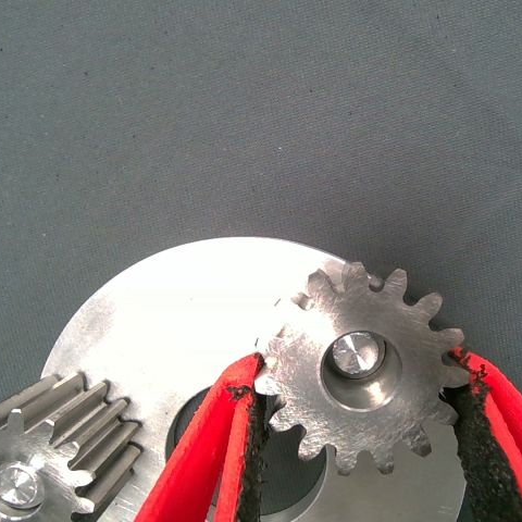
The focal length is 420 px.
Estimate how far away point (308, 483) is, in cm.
13.6
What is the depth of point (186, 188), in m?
0.129
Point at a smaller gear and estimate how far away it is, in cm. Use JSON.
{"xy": [50, 451], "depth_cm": 10.4}
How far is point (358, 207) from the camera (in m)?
0.128
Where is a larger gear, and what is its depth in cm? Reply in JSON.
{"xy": [370, 410], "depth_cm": 7.8}
